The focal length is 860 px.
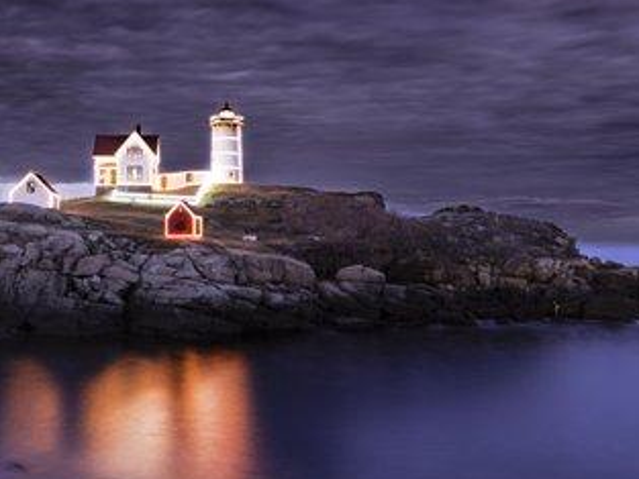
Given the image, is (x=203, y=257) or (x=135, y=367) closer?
(x=135, y=367)

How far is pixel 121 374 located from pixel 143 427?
412 inches

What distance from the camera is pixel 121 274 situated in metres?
53.2

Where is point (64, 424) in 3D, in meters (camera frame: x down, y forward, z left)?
(6.66, 30.62, 9.14)

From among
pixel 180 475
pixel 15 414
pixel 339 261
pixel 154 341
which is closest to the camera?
pixel 180 475

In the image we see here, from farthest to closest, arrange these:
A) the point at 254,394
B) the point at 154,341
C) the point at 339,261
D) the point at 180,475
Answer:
the point at 339,261 → the point at 154,341 → the point at 254,394 → the point at 180,475

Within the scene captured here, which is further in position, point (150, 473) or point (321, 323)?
point (321, 323)

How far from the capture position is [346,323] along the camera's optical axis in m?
57.6

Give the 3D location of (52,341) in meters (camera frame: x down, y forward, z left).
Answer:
(5.94, 49.29, 15.49)

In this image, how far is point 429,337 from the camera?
5551 cm

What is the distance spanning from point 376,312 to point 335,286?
130 inches

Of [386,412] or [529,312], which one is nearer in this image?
[386,412]

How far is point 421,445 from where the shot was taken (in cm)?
3019

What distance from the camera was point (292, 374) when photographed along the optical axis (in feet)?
139

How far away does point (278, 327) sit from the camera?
5532cm

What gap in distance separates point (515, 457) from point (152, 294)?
1141 inches

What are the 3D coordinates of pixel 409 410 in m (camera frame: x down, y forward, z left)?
(6.94, 35.80, -3.59)

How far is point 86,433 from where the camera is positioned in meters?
29.5

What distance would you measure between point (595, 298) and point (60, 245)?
4072 centimetres

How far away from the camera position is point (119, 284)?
5277 cm

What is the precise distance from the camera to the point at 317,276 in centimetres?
6249

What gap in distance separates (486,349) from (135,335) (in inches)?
823

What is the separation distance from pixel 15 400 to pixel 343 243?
36.0 m
